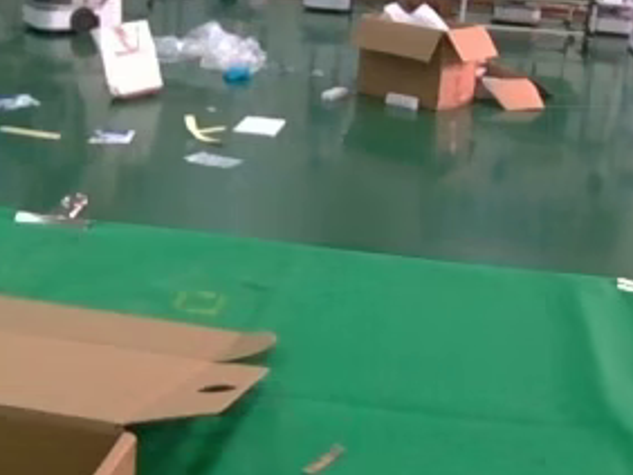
how far the surface at (423, 446) from the surface at (283, 3) approximately 608 cm
Estimate depth: the surface at (402, 88). approximately 438 cm
What's the distance to the surface at (106, 144) from the camera position? approximately 363 cm
What's the depth to the surface at (423, 446)? approximately 57 cm
